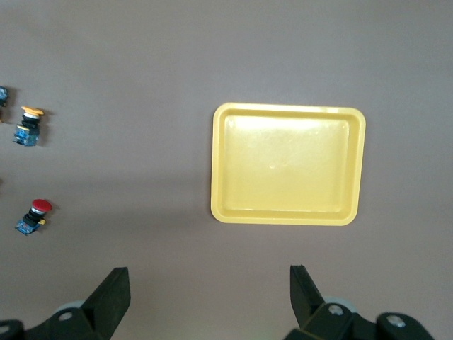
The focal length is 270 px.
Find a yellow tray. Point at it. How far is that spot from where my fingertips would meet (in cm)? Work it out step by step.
Where the fingertips would meet: pixel (210, 270), depth ≈ 16.4 cm
Yellow tray: pixel (287, 162), depth ≈ 62.7 cm
Ahead = object depth - fingertip depth = 62.7 - 16.4 = 46.3 cm
Right of the fingertips ≈ 14.5 cm
Down from the fingertips ≈ -7.9 cm
Straight-line distance = √(ahead² + right² + down²) = √(46.3² + 14.5² + (-7.9)²) = 49.2 cm
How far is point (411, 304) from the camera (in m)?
0.677
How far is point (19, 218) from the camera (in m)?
0.629
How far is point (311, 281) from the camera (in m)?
0.127
